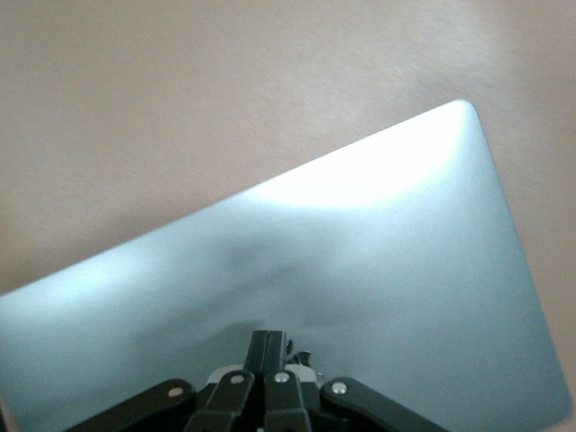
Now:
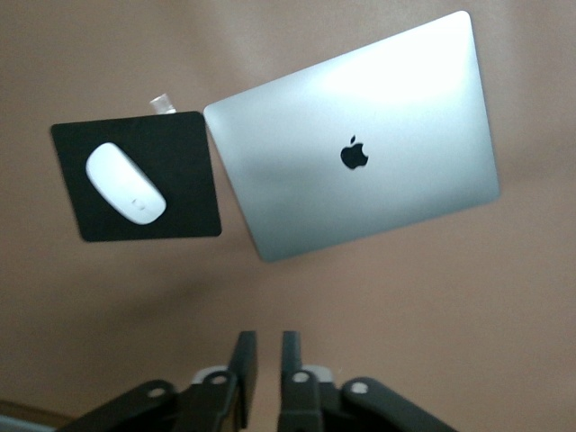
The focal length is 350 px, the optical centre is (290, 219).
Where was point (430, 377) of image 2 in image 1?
out of view
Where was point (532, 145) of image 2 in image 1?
out of view
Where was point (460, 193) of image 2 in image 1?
[502, 414]
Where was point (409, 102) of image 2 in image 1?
[386, 264]
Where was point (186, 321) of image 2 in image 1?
out of view
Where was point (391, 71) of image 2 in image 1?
[346, 212]
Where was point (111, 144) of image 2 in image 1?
out of view
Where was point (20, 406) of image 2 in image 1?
out of view
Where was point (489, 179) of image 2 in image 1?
[549, 382]
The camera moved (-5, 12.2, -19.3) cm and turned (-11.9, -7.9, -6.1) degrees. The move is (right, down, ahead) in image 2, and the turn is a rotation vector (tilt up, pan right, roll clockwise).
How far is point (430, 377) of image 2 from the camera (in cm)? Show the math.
Same point in image 1: out of view, so can't triangulate
Depth by eye ≈ 50.1 cm
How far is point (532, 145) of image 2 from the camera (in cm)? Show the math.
Same point in image 1: out of view, so can't triangulate
Depth by eye ≈ 39.0 cm
